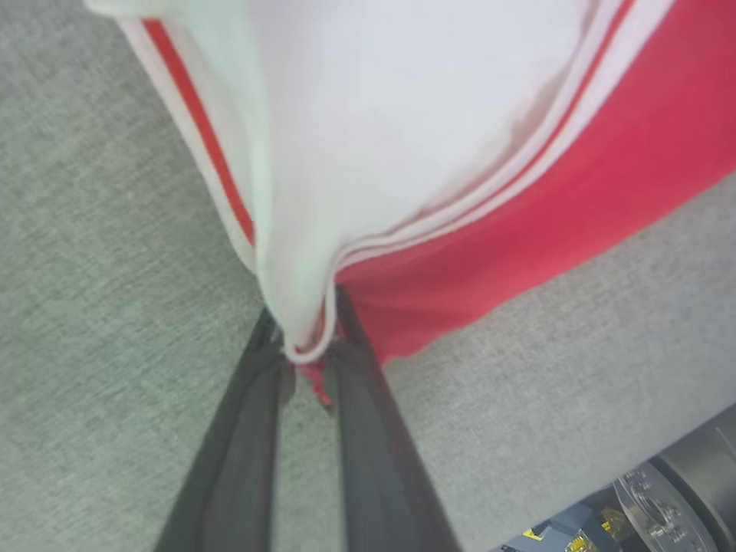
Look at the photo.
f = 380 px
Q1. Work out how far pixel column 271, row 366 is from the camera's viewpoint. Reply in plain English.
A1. It's about 74 millimetres away.

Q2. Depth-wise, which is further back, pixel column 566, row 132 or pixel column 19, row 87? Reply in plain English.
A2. Pixel column 566, row 132 is the farther one.

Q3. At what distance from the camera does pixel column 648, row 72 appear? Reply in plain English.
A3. It's 90 millimetres away.

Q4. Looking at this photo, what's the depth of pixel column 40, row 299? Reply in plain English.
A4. Its depth is about 81 millimetres.

